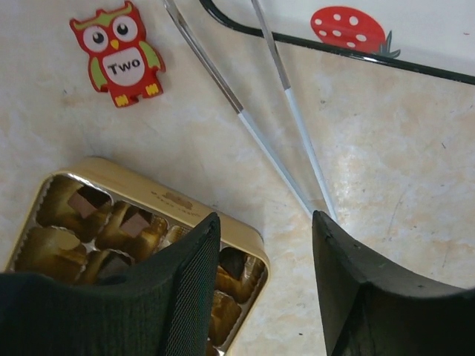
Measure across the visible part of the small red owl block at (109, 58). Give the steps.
Physical size: about 4.8 cm
Endpoints: (88, 67), (148, 44)
Apparent size = sqrt((148 - 88)^2 + (67 - 44)^2) = 64 px
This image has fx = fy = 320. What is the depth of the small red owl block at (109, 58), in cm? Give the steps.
Depth = focal length * physical size / apparent size = 320 * 4.8 / 64 = 24.0 cm
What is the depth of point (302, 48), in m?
0.273
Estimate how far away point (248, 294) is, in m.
0.261
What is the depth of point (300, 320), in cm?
33.4
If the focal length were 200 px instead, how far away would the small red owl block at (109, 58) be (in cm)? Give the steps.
Depth = focal length * physical size / apparent size = 200 * 4.8 / 64 = 15.0 cm
